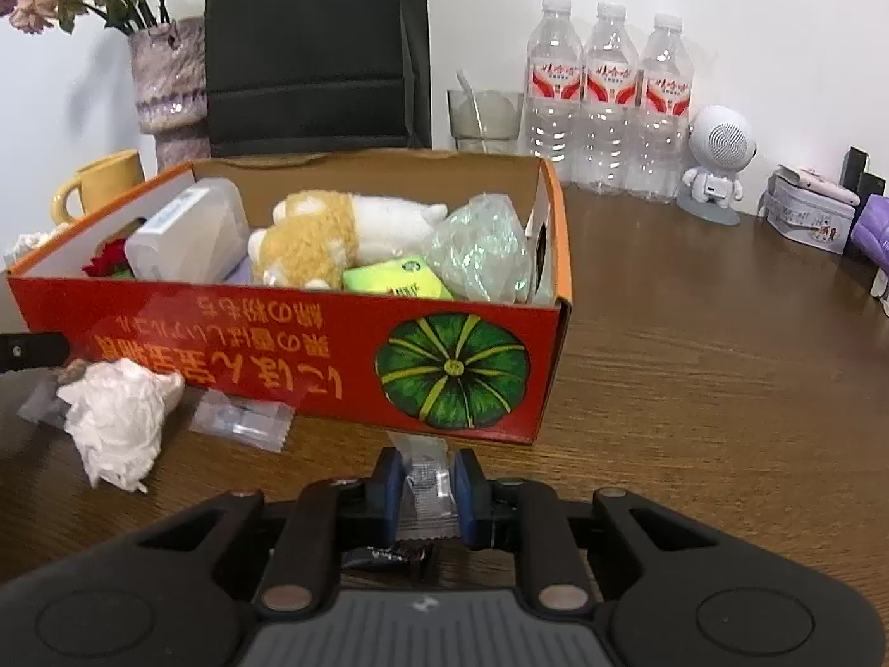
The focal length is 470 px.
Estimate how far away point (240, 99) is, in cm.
46.2
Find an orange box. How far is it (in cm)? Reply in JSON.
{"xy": [410, 364], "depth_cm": 18.1}
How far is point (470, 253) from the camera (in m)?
0.254
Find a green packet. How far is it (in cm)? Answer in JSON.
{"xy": [406, 276], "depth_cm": 25.7}
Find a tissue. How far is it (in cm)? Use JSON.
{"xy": [122, 401], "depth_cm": 17.7}
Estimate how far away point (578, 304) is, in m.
0.299
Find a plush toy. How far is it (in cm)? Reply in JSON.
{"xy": [322, 233], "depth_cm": 27.2}
